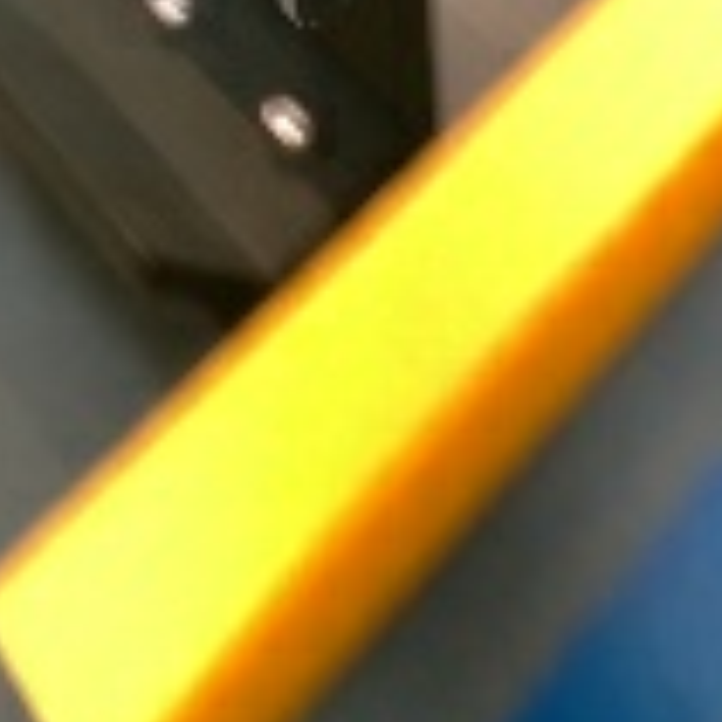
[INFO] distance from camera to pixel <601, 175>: 22.1 cm
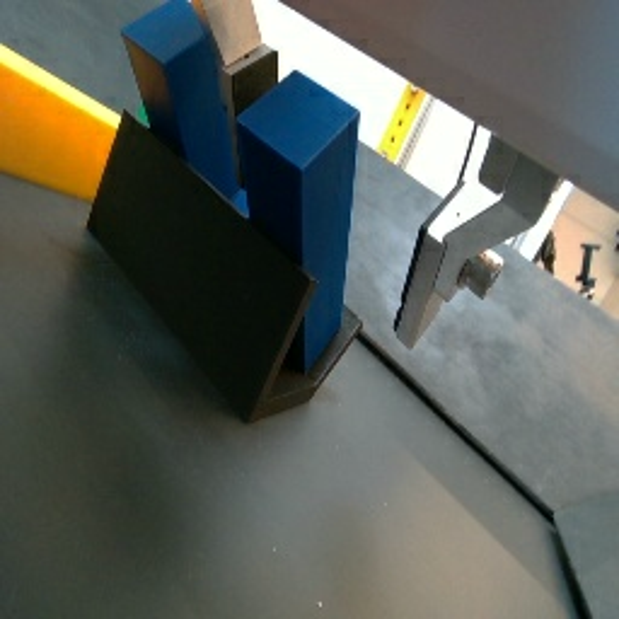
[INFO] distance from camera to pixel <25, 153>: 18.3 cm
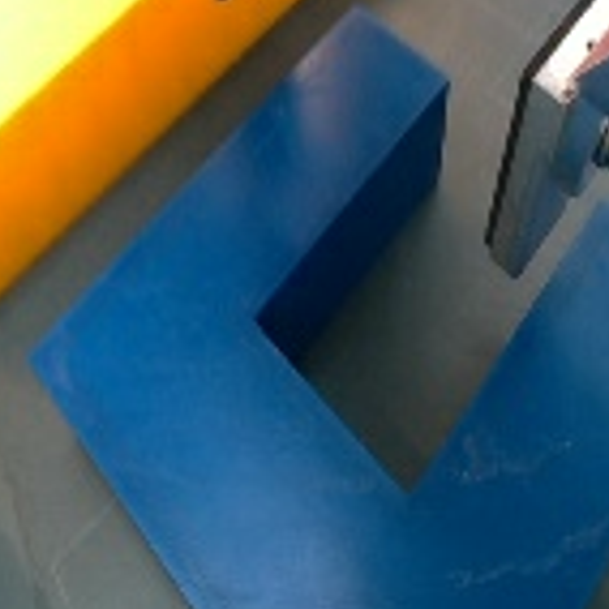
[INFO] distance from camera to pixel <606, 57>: 10.0 cm
